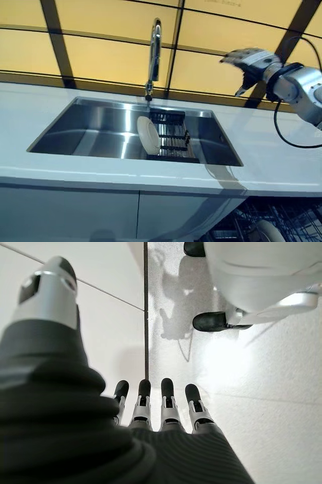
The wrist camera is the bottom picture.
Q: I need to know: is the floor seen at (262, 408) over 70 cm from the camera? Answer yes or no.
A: no
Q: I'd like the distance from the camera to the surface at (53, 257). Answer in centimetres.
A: 23.4 cm
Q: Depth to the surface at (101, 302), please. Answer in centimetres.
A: 34.0 cm
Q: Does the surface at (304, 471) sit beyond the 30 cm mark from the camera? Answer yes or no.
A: yes
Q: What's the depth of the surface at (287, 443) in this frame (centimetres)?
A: 52.8 cm
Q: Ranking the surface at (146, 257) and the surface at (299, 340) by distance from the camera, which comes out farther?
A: the surface at (146, 257)
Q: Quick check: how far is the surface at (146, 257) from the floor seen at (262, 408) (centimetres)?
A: 68.0 cm
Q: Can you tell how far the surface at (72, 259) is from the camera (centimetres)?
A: 26.8 cm
